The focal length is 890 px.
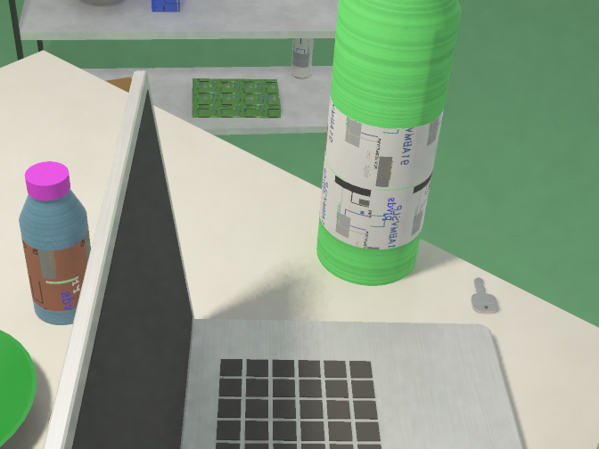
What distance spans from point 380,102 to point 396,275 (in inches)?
6.75

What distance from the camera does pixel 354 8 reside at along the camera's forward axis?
613 millimetres

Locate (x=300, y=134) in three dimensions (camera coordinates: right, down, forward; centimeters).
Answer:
(0.3, -21.9, 215.2)

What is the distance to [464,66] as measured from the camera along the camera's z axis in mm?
2478

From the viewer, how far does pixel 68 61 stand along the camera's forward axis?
2.37 metres

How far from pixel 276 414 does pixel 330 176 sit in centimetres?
19.7

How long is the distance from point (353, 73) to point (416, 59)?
0.05 metres

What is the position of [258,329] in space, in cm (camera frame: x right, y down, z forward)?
(-3.2, 8.0, 68.0)

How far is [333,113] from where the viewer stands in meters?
0.67

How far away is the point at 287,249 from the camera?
2.543 feet

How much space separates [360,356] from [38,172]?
0.27 metres

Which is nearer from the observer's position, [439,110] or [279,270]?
[439,110]

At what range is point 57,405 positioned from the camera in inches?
13.53

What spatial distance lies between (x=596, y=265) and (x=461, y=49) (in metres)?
0.95

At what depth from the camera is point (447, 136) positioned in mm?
2181

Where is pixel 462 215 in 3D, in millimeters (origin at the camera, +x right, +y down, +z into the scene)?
(355, -20, 1931)

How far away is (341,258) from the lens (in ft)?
2.41

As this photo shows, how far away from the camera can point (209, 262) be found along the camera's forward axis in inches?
29.77

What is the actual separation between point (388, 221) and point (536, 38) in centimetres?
211.8
